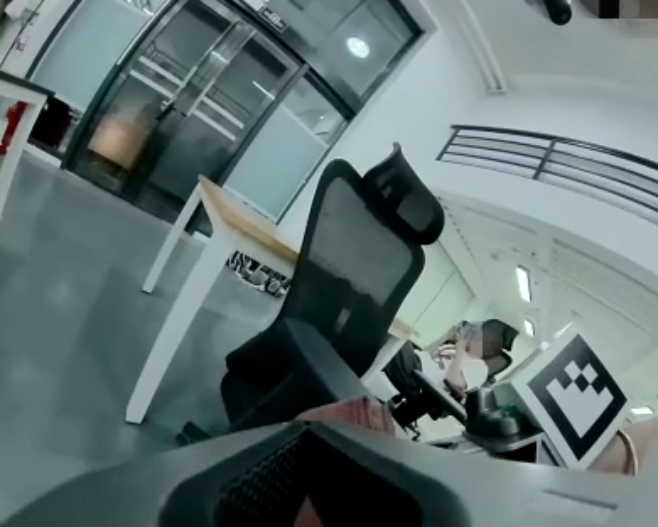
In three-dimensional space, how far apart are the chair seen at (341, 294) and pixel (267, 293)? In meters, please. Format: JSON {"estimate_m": 2.29}
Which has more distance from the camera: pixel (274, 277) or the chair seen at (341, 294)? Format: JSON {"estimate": "pixel (274, 277)"}
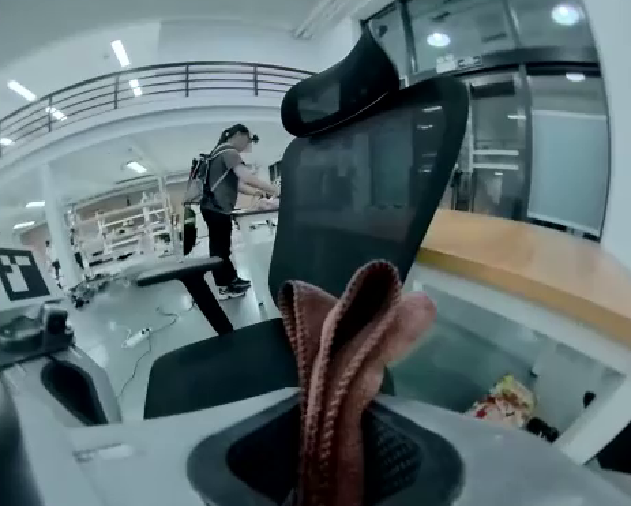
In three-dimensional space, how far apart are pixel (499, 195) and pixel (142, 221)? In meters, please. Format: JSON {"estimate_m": 5.40}
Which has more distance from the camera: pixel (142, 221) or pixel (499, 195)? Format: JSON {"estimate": "pixel (142, 221)"}
